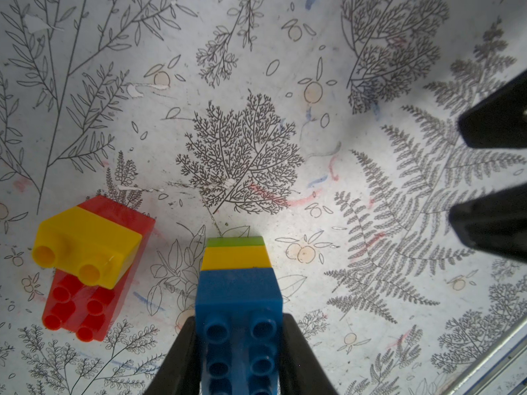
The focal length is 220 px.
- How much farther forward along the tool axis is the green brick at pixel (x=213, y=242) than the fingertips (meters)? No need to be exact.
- The green brick at pixel (x=213, y=242) is 0.04 m ahead.
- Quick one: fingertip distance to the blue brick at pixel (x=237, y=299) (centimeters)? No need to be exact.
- Approximately 2 cm.
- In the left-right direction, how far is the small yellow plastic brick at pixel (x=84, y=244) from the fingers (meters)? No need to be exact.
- Around 0.06 m to the left.
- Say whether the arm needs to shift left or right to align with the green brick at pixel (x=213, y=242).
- Easy: left.
